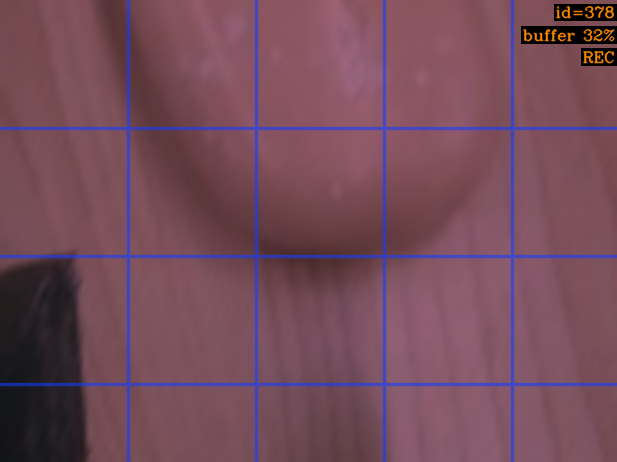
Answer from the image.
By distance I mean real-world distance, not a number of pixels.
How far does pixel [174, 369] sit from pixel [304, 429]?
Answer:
2.5 cm
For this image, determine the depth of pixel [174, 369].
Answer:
16.1 cm
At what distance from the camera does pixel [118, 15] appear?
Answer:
17.9 cm
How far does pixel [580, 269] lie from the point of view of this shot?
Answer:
17.7 cm
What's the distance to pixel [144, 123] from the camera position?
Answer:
17.4 cm
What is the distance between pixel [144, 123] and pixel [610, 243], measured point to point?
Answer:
9.0 cm
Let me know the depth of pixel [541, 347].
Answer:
17.1 cm
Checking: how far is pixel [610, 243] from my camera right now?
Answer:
17.9 cm
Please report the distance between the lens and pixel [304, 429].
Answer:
16.1 cm
